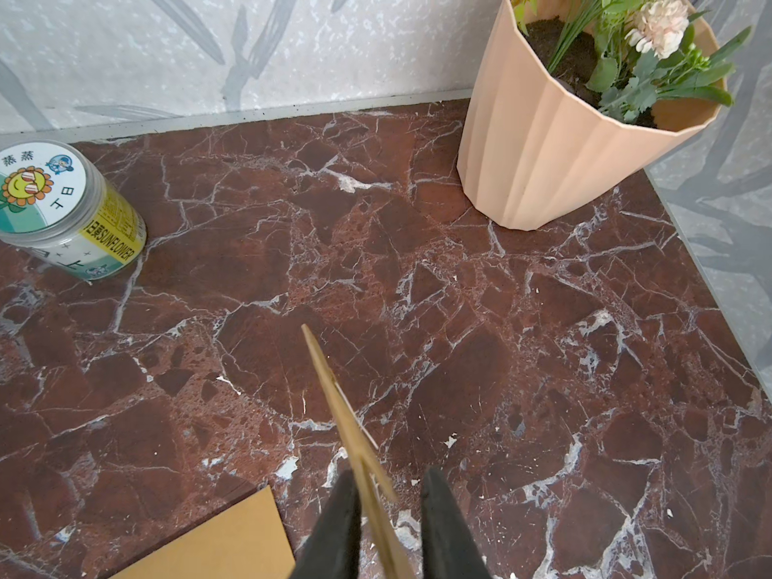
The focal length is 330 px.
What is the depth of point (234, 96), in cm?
41.6
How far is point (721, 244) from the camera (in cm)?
48.8
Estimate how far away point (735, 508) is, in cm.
36.1
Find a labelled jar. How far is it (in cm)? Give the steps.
Pixel: (36, 195)
Edges: (34, 255), (82, 155)
Apparent size = sqrt((82 - 34)**2 + (255 - 155)**2) = 111 px
Physical size ~ 8.5 cm
Distance = focal length * physical size / apparent size = 330 * 8.5 / 111 = 25.3 cm
